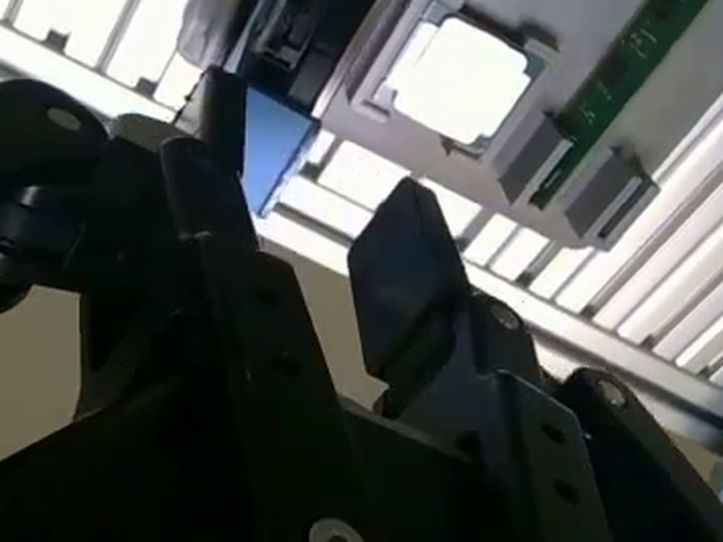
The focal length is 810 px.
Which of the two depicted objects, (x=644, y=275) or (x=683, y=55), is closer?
(x=683, y=55)

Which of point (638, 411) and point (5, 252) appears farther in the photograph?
point (638, 411)

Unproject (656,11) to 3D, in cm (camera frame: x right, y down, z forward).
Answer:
(10.9, -9.6, 30.2)

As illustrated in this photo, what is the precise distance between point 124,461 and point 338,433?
0.020 m

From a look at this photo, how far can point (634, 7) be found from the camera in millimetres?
307

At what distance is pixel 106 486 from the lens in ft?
0.232

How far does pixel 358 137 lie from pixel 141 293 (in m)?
0.239

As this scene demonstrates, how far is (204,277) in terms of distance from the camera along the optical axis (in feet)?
0.290

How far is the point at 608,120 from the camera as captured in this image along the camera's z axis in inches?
12.21

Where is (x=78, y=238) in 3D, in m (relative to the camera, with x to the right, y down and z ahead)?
(-0.036, -0.004, 0.100)

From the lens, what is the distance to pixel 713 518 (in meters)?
0.103

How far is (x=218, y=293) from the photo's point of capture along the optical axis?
0.087 metres

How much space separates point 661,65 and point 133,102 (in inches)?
8.00

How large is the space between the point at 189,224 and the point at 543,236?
0.288 metres

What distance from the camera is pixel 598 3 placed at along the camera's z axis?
1.001 feet

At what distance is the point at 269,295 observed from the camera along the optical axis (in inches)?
3.57

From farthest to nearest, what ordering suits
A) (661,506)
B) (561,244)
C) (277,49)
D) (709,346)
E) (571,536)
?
(709,346), (561,244), (277,49), (661,506), (571,536)

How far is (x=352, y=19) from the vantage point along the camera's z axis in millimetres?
154

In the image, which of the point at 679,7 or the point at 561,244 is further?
the point at 561,244

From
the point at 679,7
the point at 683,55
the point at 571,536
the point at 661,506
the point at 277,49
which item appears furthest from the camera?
the point at 683,55

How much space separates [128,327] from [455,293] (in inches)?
2.03

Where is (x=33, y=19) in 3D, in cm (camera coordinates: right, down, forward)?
(-12.9, -9.9, 29.8)

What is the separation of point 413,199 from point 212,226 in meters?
0.051
